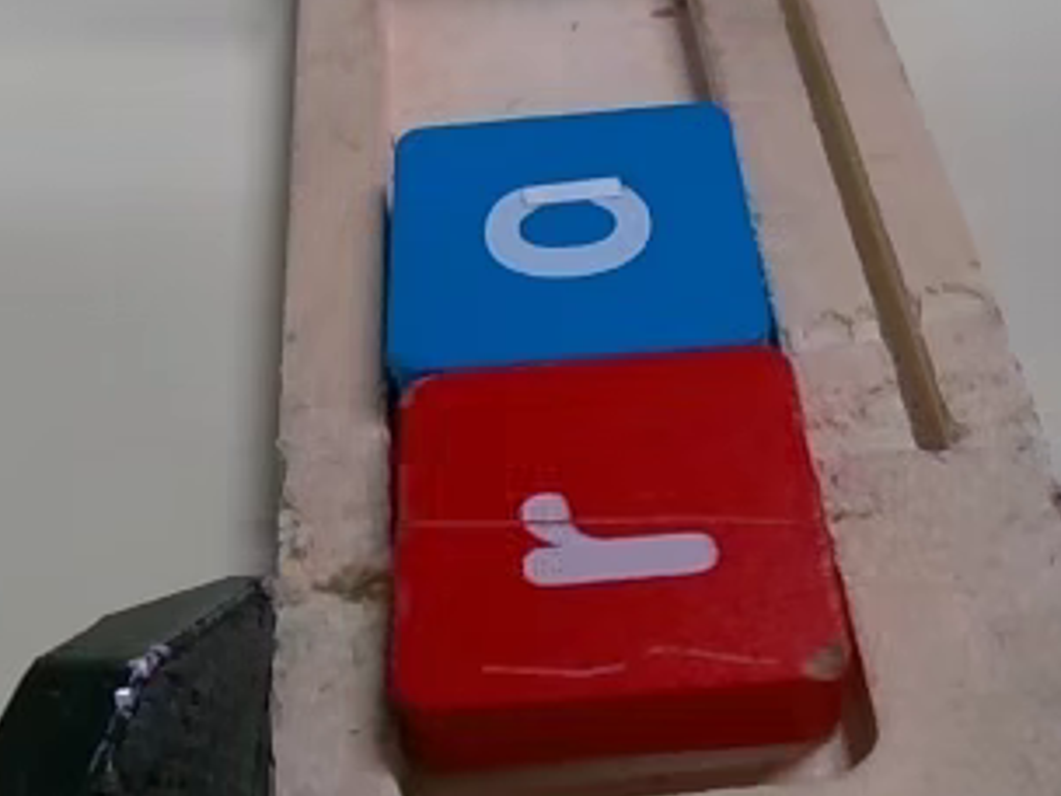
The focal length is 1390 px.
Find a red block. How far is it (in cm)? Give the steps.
Location: (612, 591)
Opposite edges: (397, 574), (829, 542)
Size in the image = √((829 − 397)² + (574 − 542)²) = 433 px
Physical size ≈ 3.0 cm
Distance = focal length × physical size ÷ size in the image = 1390 × 3.0 ÷ 433 = 9.6 cm
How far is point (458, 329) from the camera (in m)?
0.11
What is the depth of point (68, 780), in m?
0.07
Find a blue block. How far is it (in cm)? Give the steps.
Location: (567, 239)
Opposite edges: (389, 259), (749, 216)
Size in the image = √((749 − 389)² + (259 − 216)²) = 363 px
Physical size ≈ 3.1 cm
Distance = focal length × physical size ÷ size in the image = 1390 × 3.1 ÷ 363 = 11.9 cm
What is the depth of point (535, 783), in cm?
9.3
